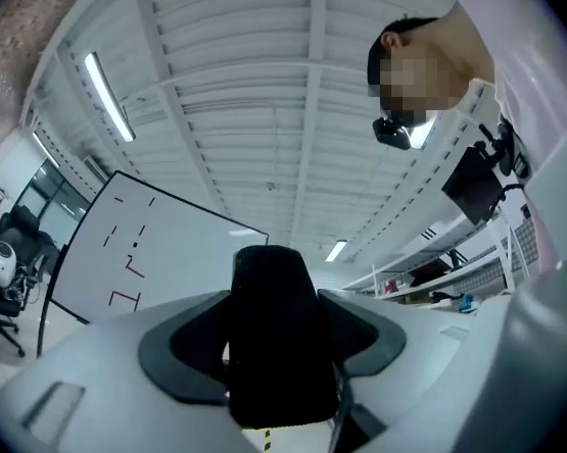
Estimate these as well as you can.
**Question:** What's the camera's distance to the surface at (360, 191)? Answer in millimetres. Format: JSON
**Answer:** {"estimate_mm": 2378}

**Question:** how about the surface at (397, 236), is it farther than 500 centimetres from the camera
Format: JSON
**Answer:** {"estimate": false}

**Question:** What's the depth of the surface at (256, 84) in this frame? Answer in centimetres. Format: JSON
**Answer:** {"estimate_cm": 118.5}

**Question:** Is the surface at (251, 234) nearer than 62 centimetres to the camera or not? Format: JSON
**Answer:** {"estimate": false}

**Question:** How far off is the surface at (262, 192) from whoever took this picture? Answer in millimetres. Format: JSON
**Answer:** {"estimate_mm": 2684}

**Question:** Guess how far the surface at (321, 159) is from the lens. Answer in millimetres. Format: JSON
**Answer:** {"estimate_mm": 1959}

